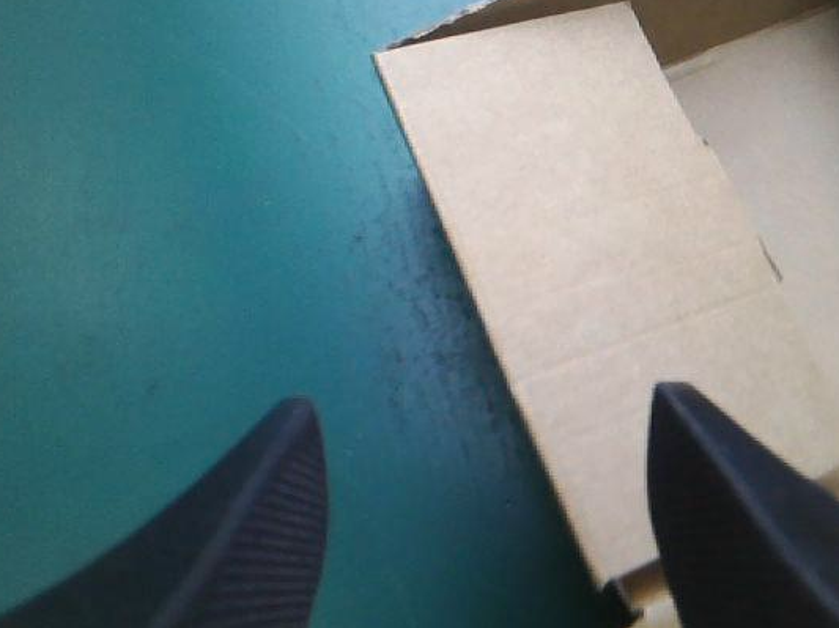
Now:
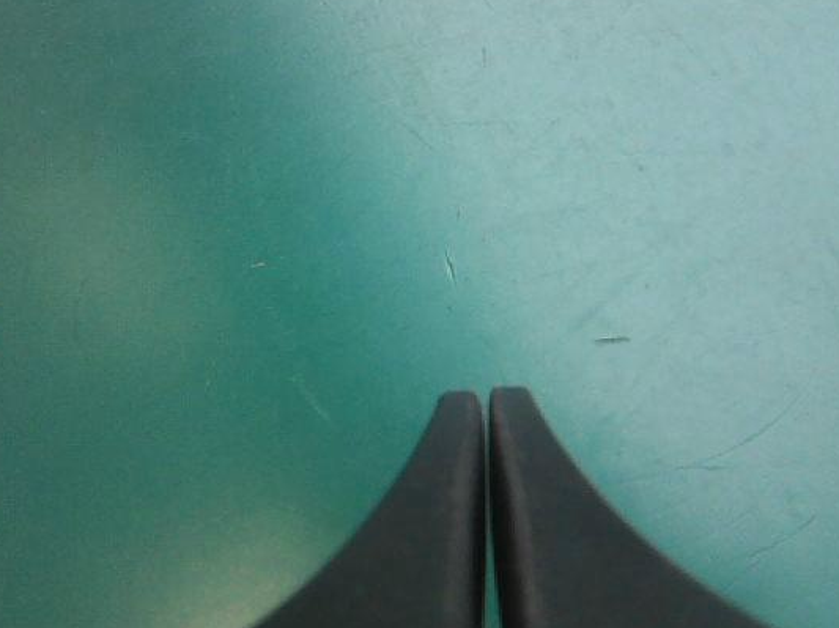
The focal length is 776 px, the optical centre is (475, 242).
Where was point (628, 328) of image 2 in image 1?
out of view
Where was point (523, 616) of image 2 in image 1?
on the gripper
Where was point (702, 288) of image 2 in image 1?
out of view
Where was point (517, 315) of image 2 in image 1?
out of view
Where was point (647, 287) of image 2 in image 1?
out of view
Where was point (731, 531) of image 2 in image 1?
out of view
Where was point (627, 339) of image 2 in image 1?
out of view
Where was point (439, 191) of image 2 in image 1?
out of view
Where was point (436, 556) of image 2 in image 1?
on the gripper
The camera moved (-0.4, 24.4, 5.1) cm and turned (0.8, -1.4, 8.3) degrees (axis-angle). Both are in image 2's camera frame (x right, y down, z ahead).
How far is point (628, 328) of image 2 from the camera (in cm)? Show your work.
Same point in image 1: out of view, so can't triangulate
Estimated depth ≈ 21.4 cm
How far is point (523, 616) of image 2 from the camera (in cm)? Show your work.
Same point in image 1: it moves with the camera, so can't triangulate
Estimated depth ≈ 6.5 cm
